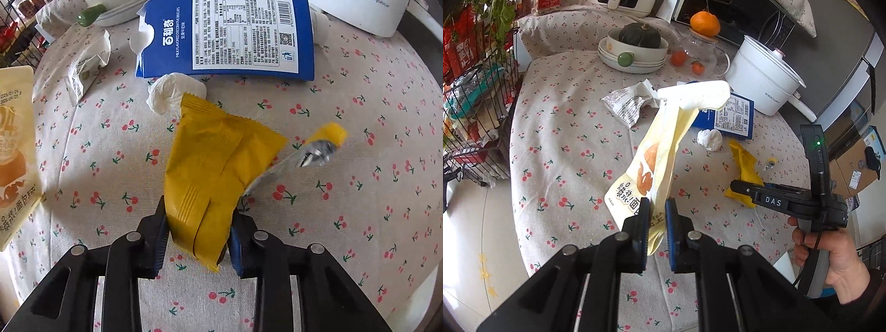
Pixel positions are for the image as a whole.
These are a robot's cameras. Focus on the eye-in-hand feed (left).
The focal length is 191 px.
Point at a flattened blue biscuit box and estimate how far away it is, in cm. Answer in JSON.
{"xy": [227, 34], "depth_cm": 13.8}
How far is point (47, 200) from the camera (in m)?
0.154
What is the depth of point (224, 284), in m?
0.107
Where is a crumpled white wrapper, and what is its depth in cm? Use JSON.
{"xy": [88, 65], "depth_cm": 18.3}
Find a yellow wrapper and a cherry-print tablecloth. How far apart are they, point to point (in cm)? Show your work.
Yellow wrapper: pixel (211, 163), depth: about 10.0 cm
Cherry-print tablecloth: pixel (350, 213), depth: about 10.5 cm
Difference in the image plane: about 11.8 cm
Depth difference = 10.5 - 10.0 = 0.5 cm
Straight-line distance = sqrt(difference in the image plane^2 + depth difference^2) = sqrt(11.8^2 + 0.5^2) = 11.8 cm
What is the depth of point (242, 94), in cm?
15.9
